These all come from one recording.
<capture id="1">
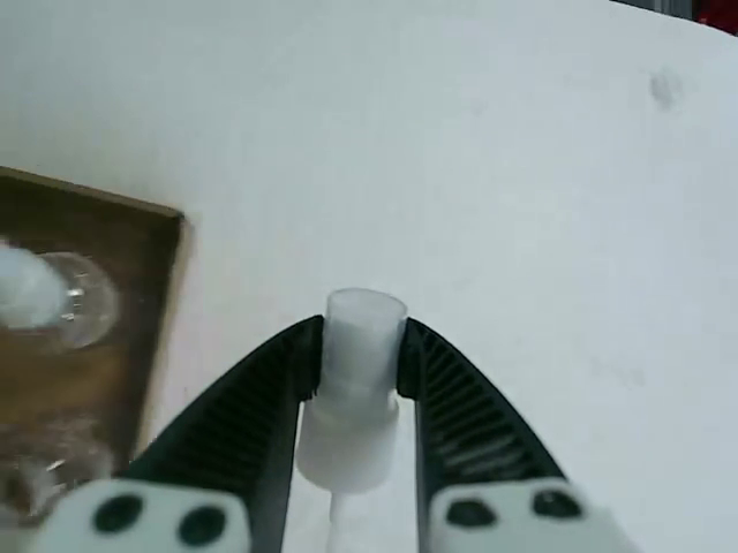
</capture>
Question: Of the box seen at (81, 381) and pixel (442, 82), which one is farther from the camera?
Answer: pixel (442, 82)

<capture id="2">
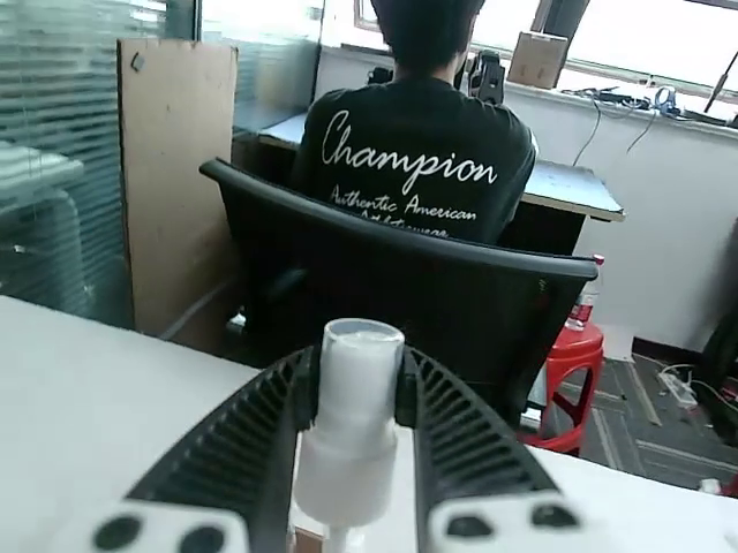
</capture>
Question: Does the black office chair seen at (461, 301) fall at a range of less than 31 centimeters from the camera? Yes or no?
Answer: no

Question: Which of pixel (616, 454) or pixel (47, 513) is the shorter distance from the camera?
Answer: pixel (47, 513)

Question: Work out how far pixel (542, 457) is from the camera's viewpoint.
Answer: about 52.9 centimeters

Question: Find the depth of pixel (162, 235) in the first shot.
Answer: about 29.2 centimeters

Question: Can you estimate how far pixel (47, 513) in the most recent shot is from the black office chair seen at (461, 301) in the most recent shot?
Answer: about 44.2 centimeters

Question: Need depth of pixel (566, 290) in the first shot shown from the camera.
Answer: about 34.0 centimeters

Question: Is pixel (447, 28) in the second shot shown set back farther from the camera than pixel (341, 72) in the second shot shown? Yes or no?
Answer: no

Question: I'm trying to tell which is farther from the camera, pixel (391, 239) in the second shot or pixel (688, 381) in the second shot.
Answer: pixel (688, 381) in the second shot

